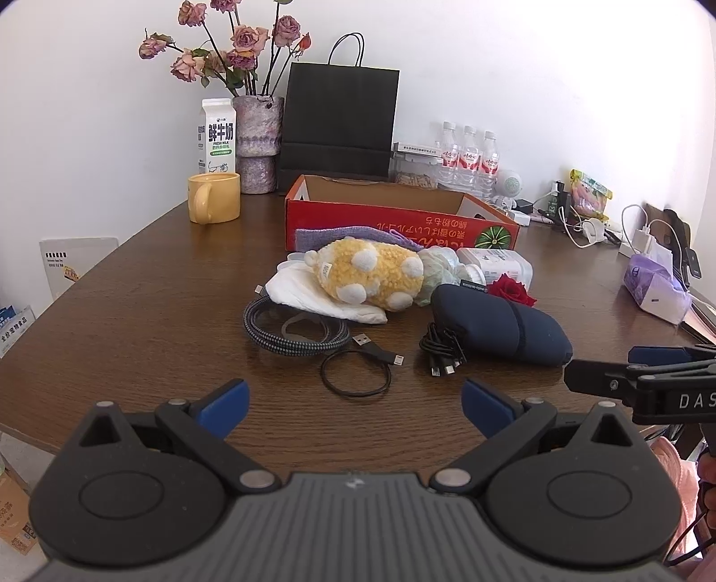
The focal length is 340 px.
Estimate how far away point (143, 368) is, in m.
0.215
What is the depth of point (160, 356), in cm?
22.9
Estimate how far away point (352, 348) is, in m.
0.268
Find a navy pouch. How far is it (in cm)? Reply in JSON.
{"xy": [497, 325], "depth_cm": 24.9}
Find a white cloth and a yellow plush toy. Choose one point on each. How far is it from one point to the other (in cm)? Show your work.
White cloth: at (313, 298), depth ≈ 27.2 cm
Yellow plush toy: at (372, 273), depth ≈ 28.0 cm
Offset in the image plane ≈ 5.2 cm
Depth offset = 28.0 - 27.2 = 0.8 cm
Total distance = √(offset in the image plane² + depth offset²) = √(5.2² + 0.8²) = 5.3 cm
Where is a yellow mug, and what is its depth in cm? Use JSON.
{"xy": [213, 197], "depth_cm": 49.9}
